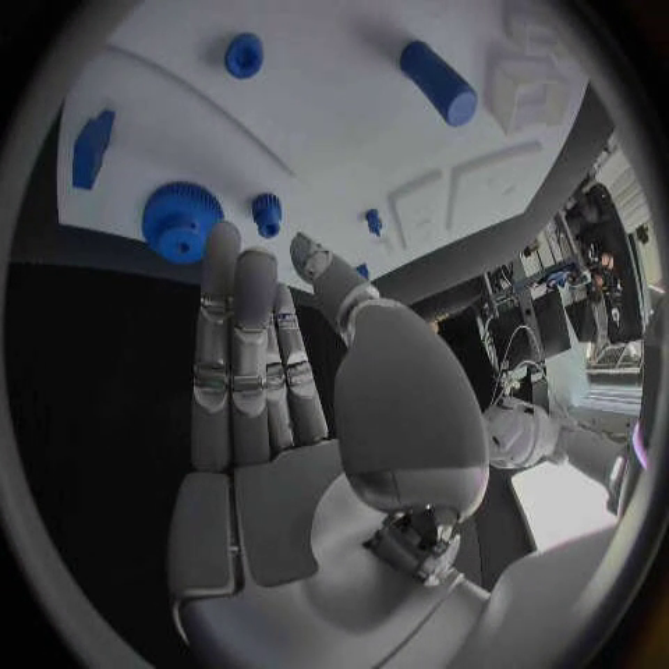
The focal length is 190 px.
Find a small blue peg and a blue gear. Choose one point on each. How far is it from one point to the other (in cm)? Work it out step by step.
Small blue peg: at (266, 212), depth ≈ 11.3 cm
Blue gear: at (179, 222), depth ≈ 8.6 cm
Difference across the image ≈ 5.1 cm
Depth difference = 11.3 − 8.6 = 2.7 cm
Straight-line distance = √(difference across the image² + depth difference²) = √(5.1² + 2.7²) = 5.8 cm
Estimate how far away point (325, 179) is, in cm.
11.7
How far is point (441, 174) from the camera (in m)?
0.125
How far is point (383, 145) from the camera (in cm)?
9.7
